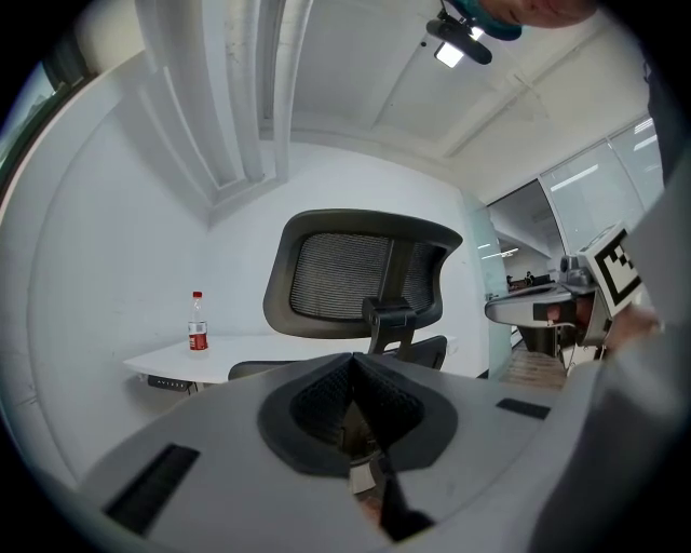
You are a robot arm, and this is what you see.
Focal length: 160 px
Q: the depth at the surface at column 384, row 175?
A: 1.43 m
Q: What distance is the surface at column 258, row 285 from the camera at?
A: 0.93 m
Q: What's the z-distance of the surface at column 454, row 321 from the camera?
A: 1.33 m
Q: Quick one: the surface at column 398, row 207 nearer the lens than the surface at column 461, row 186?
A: yep
